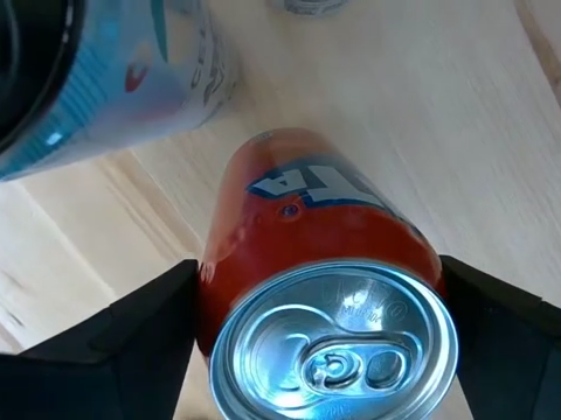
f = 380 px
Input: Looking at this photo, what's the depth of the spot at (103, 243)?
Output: 25.7 centimetres
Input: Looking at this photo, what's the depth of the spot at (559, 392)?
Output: 6.1 centimetres
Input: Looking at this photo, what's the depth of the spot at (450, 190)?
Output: 20.5 centimetres
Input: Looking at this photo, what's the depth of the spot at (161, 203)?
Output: 25.0 centimetres
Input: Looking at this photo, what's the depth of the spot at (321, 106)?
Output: 19.2 centimetres
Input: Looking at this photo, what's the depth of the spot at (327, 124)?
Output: 19.5 centimetres
